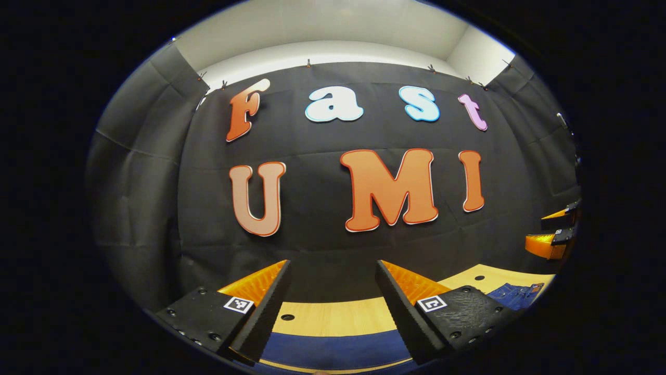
[request] What is the depth value of pixel (x=446, y=195)? Tell me briefly.
[reply] Roughly 19.9 inches.
[request] What is the depth value of pixel (x=209, y=274)? Tell me briefly.
[reply] Roughly 18.3 inches.
[request] What is the depth value of pixel (x=443, y=255)? Tell me briefly.
[reply] Roughly 20.0 inches.
[request] What is the depth value of pixel (x=389, y=72)? Tell me briefly.
[reply] Roughly 22.1 inches.
[request] What is the depth value of pixel (x=329, y=253)? Tell me briefly.
[reply] Roughly 19.1 inches.
[request] What is the depth value of pixel (x=439, y=121)? Tell me briefly.
[reply] Roughly 20.9 inches.
[request] How much distance separates the camera from pixel (x=206, y=141)? Answer in a sentence.
[reply] The depth is 19.4 inches.
[request] Using depth, how far is pixel (x=389, y=72) from pixel (x=446, y=195)? Tell me briefly.
[reply] Approximately 26.6 inches.
